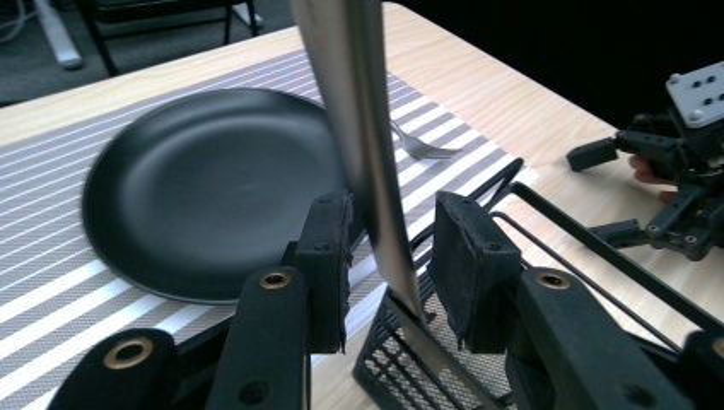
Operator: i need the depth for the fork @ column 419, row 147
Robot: 0.352 meters
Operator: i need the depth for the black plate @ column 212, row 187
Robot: 0.290 meters
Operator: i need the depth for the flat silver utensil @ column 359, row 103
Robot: 0.058 meters
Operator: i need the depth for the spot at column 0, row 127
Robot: 0.315 meters
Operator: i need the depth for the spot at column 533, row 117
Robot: 0.409 meters
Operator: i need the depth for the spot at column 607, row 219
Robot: 0.326 meters
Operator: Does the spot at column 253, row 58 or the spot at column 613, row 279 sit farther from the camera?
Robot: The spot at column 253, row 58
